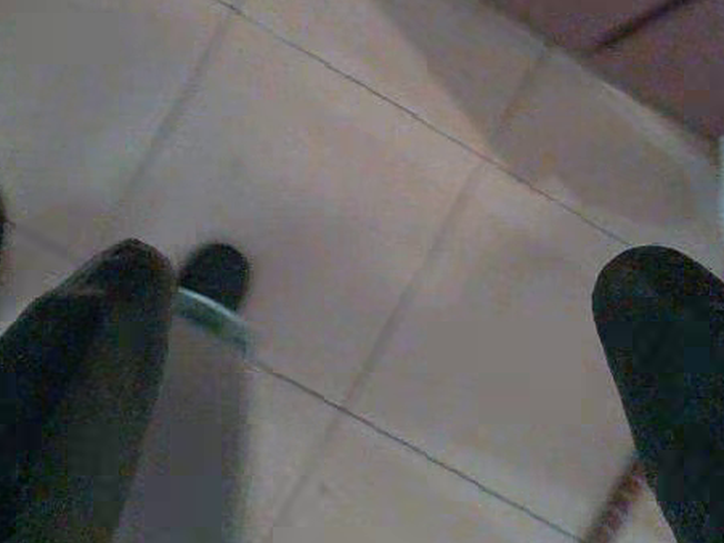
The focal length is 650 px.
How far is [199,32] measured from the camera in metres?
0.595

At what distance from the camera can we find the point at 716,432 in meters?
0.073

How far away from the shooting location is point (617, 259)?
99 mm

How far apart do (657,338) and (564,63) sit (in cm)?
61.1

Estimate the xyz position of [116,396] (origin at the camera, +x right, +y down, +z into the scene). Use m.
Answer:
(-0.029, 0.014, 0.074)

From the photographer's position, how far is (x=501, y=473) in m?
0.658

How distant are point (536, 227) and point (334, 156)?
0.211 metres

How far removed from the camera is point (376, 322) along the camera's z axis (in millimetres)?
641

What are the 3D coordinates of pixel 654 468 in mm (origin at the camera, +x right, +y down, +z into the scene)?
(37, 25, 86)

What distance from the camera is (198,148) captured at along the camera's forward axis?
60.4 centimetres

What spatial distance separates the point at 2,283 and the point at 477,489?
0.500 metres

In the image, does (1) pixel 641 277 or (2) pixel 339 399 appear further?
(2) pixel 339 399

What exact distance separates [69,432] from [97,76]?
605 millimetres

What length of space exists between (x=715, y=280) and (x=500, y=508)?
2.064 ft

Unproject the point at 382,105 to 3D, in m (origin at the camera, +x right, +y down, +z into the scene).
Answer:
(0.020, -0.161, 0.622)

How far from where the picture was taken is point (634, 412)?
0.091 meters

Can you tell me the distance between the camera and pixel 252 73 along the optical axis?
0.604 m

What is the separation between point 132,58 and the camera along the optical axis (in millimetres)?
590

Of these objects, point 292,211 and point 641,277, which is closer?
point 641,277

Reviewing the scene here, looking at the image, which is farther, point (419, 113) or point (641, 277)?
point (419, 113)

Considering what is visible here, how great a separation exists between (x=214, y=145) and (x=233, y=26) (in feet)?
0.377
